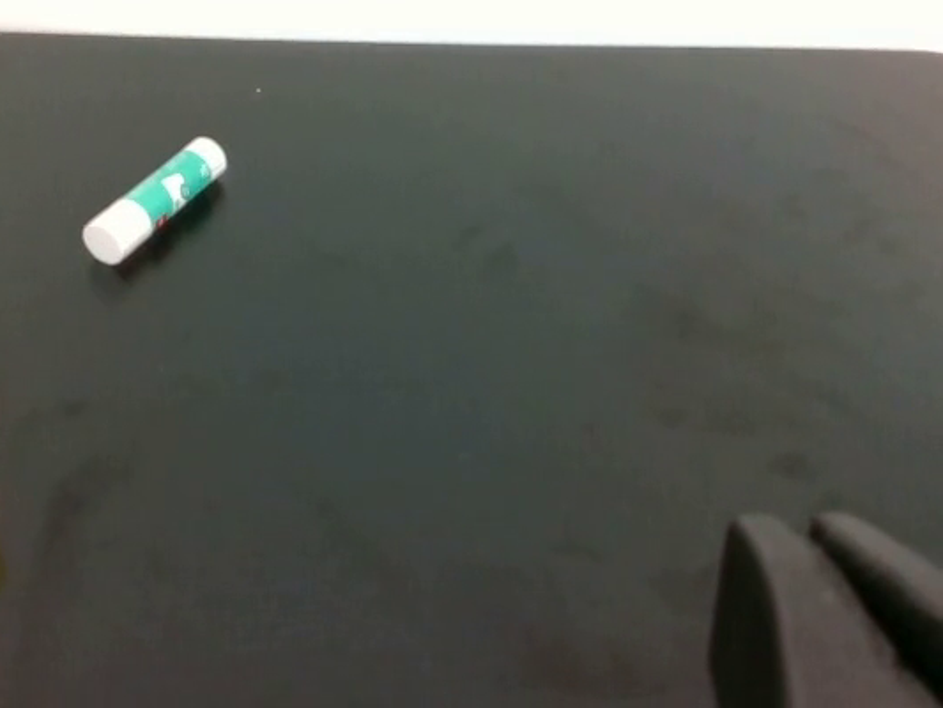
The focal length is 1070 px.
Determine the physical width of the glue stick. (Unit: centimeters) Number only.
1.8
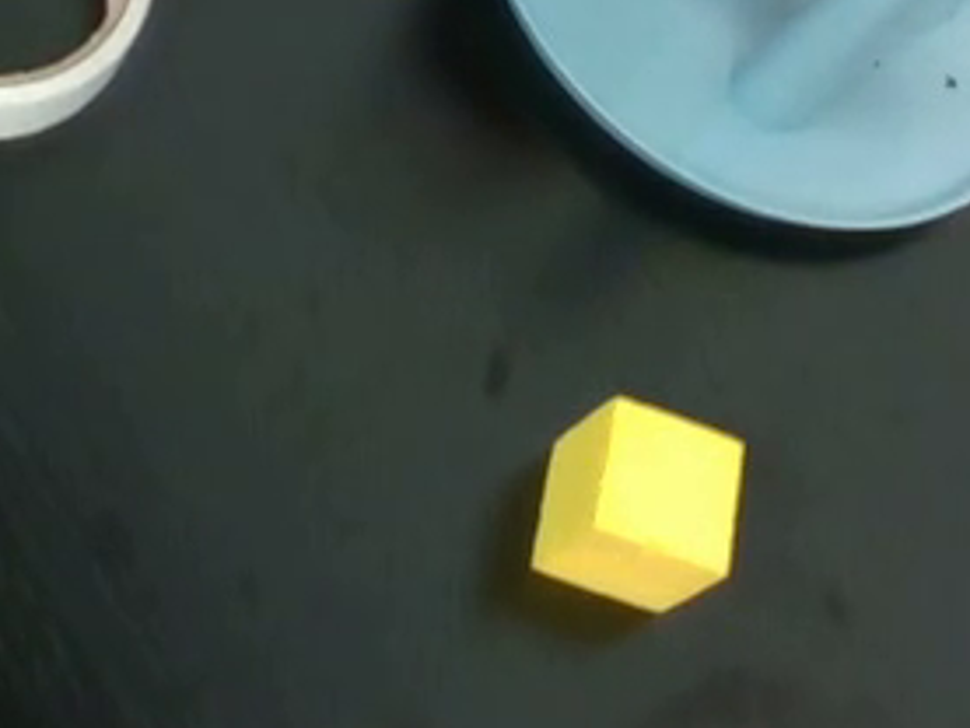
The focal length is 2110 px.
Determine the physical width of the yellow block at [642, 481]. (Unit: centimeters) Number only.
4.6
